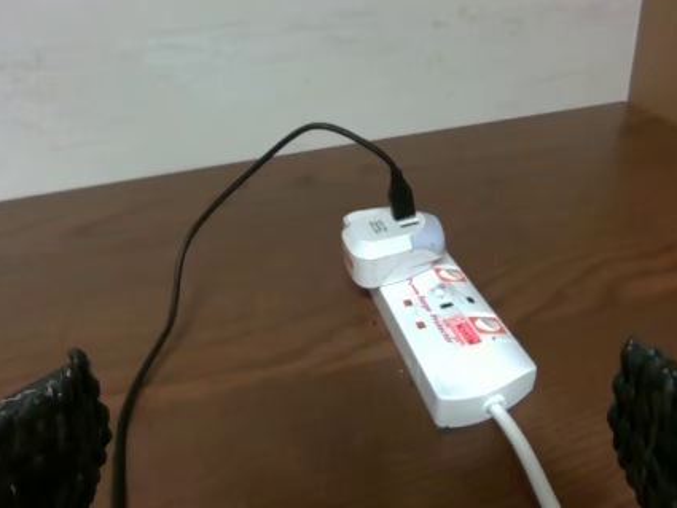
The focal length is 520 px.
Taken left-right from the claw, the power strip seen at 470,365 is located 7 centimetres right.
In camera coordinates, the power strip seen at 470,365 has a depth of 29 centimetres.
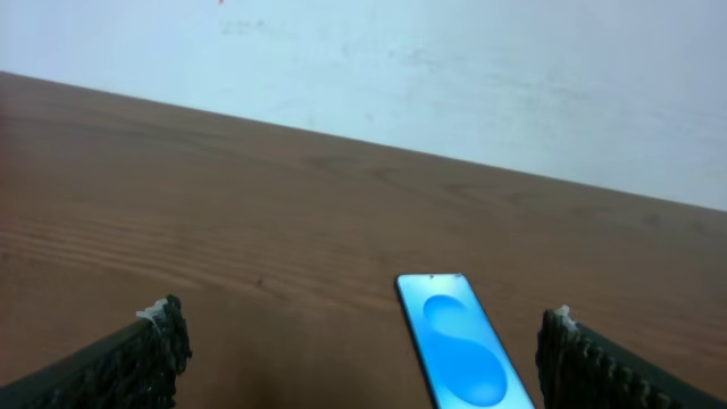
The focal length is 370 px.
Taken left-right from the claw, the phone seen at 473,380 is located 8 centimetres right.
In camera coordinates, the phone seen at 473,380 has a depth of 28 centimetres.
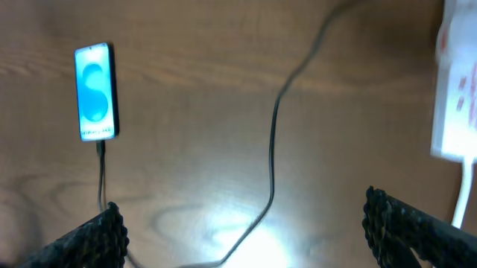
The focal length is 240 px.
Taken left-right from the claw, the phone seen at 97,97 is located 23 centimetres left.
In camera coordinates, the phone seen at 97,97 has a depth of 40 centimetres.
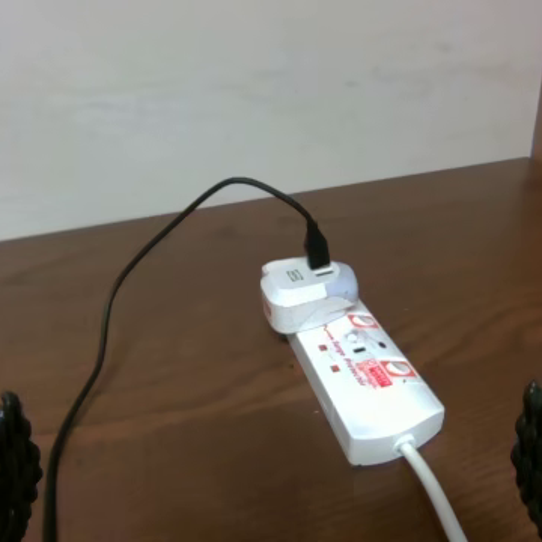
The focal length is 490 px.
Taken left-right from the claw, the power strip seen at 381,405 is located 7 centimetres right.
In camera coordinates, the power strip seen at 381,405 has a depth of 29 centimetres.
